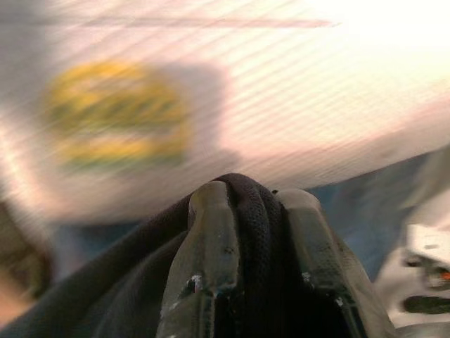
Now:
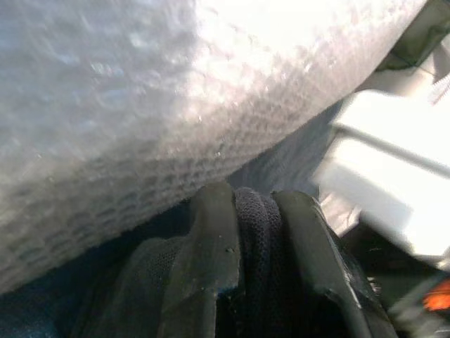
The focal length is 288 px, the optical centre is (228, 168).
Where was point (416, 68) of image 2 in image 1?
out of view
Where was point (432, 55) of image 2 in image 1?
out of view
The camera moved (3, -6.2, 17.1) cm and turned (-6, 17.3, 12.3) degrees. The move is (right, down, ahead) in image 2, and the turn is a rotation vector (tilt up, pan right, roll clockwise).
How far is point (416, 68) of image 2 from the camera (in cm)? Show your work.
Same point in image 1: out of view, so can't triangulate
Depth by eye ≈ 48.6 cm
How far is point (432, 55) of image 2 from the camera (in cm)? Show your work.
Same point in image 1: out of view, so can't triangulate
Depth by eye ≈ 46.3 cm
